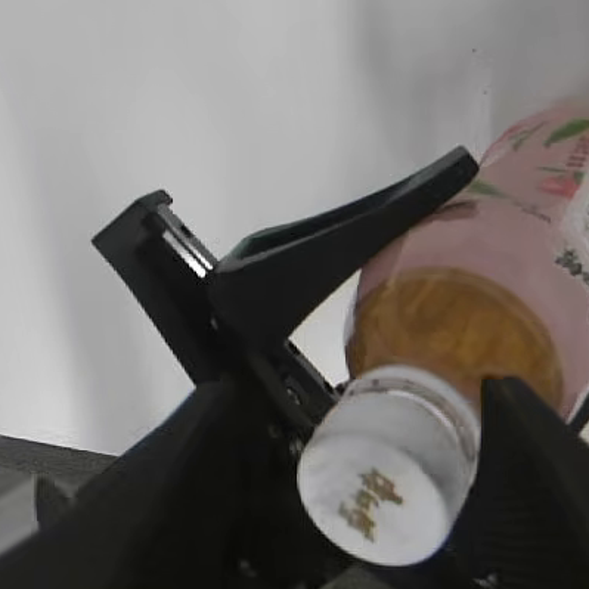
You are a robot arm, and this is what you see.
Which way, leftward or rightward in the camera's view, must the bottle at (495, 290) be slid to knock into the cap at (386, 474)?
leftward
Does nudging the cap at (386, 474) toward the right edge of the picture mean closing in on the bottle at (495, 290) sideways?
yes
If the photo were rotated 90 degrees clockwise, which would be further right: the bottle at (495, 290) or the cap at (386, 474)?
the bottle
